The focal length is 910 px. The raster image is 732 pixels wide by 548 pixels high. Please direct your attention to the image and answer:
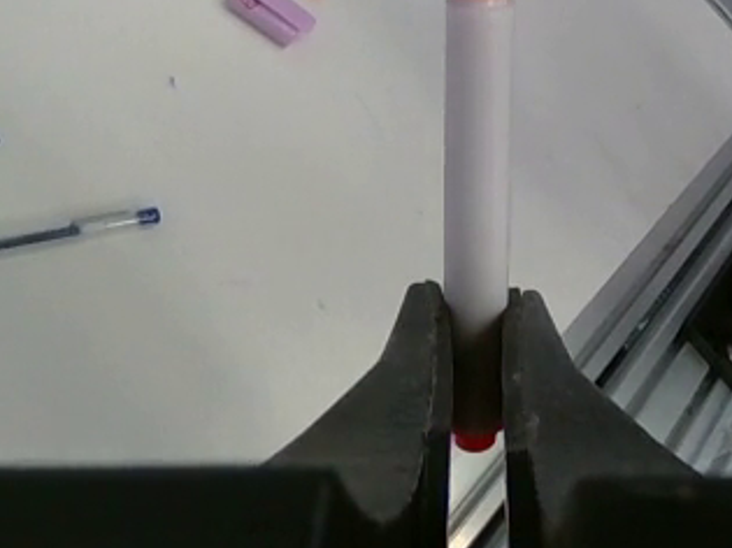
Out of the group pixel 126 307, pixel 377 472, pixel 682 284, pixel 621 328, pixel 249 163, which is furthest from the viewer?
pixel 682 284

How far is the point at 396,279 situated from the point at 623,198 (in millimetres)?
192

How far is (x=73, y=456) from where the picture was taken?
369 millimetres

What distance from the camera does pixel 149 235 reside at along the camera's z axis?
0.420 meters

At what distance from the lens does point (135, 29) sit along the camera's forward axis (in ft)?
1.519

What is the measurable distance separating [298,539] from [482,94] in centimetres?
8.6

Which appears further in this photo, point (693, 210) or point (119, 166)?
point (693, 210)

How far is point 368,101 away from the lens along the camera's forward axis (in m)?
0.510

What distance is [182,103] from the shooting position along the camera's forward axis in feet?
1.498

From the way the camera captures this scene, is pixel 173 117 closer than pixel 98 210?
No

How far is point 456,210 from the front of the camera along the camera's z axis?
0.122m

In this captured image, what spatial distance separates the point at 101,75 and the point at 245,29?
0.086m

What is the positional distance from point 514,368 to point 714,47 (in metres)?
0.690

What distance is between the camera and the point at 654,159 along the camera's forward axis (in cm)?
60.6

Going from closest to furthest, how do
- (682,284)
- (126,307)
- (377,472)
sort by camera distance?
(377,472), (126,307), (682,284)

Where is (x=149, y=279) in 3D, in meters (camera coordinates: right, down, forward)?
(-0.092, 0.001, 0.412)

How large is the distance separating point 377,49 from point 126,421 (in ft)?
0.857

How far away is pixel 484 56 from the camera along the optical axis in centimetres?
11.1

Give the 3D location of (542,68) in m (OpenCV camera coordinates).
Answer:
(0.119, -0.139, 0.593)

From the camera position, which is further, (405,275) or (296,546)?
(405,275)

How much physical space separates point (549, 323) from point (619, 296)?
435 millimetres

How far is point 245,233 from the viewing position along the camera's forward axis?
0.442 meters

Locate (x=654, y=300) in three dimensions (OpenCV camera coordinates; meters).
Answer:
(0.178, 0.017, 0.548)
